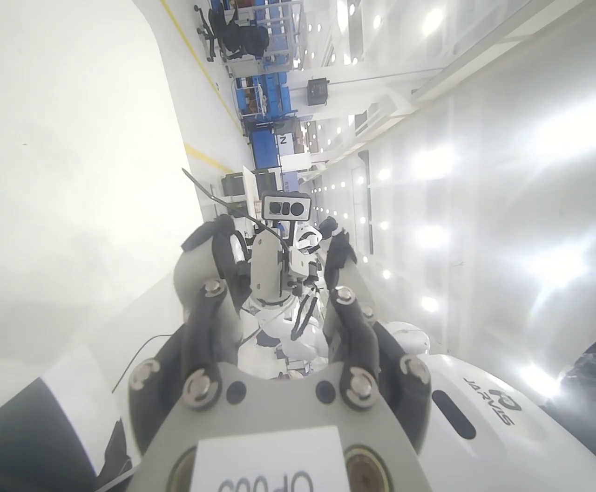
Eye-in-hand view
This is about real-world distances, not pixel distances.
How much is the distance from the spot at (423, 47) to the spot at (417, 250)? Answer: 18.1 feet
How much is the distance from the spot at (240, 110) to the spot at (79, 189)? Answer: 22.6 feet
How much is the distance from the spot at (234, 193) to the spot at (326, 43)? Answer: 20.1 feet
Distance of the spot at (423, 47) from the lens? Answer: 18.3 feet
Distance from camera to the spot at (234, 193): does it exceed 7.3 feet? Answer: yes
